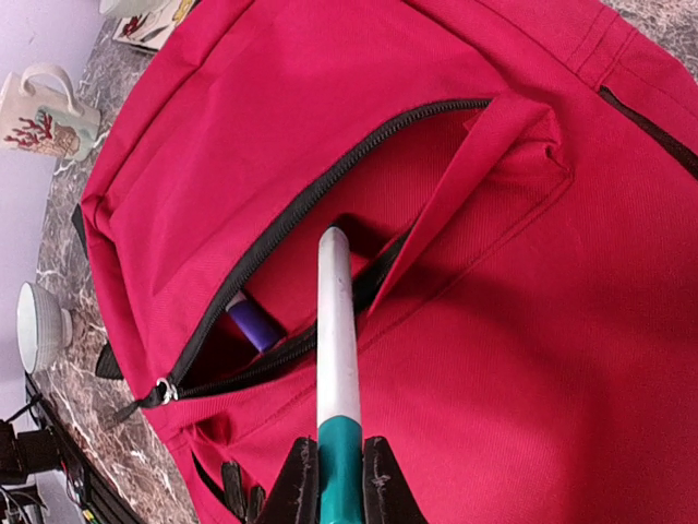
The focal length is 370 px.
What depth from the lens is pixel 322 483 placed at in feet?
0.242

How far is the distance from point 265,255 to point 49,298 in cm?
37.3

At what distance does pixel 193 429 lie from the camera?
0.570 ft

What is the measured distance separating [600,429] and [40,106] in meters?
0.537

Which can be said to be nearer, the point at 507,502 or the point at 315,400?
the point at 507,502

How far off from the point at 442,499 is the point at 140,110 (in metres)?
0.292

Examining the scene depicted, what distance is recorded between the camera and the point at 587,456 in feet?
0.317

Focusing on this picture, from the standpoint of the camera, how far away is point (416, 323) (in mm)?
149

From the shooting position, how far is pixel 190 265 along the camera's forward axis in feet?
0.508

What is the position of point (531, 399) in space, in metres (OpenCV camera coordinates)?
(0.072, 0.051, 0.120)

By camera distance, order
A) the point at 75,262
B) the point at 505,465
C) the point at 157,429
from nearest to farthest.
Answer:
the point at 505,465
the point at 157,429
the point at 75,262

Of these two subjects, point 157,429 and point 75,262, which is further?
point 75,262

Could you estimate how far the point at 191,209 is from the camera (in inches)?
7.16

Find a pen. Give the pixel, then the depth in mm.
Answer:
(337,316), 122 mm

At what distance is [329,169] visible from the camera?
127 mm

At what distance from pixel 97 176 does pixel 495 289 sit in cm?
27.3

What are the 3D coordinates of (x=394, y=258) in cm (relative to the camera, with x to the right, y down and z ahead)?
(2.2, -0.2, 14.6)

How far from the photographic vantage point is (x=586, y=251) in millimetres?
120
